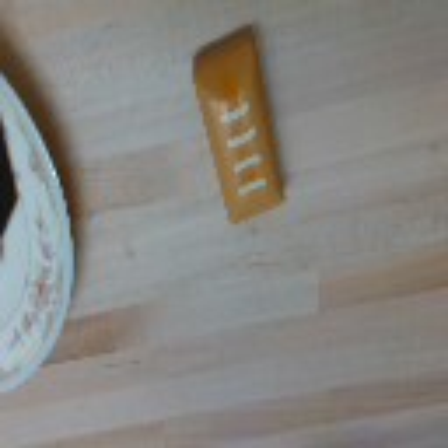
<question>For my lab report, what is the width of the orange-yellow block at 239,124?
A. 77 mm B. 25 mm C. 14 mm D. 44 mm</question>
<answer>D</answer>
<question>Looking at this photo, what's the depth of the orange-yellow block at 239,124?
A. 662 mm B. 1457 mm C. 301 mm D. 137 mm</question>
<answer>C</answer>
